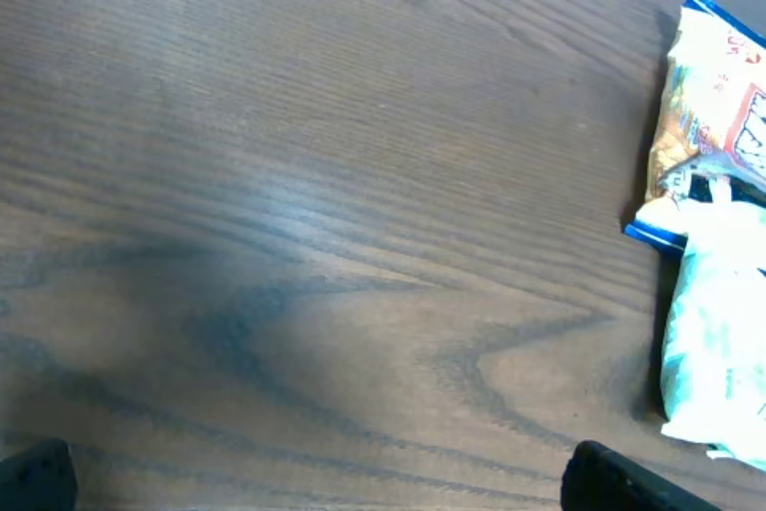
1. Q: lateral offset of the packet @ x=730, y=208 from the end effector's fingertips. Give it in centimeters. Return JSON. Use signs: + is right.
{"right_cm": 24.0}
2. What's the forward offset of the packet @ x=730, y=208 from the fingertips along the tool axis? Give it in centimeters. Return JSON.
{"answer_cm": 21.5}
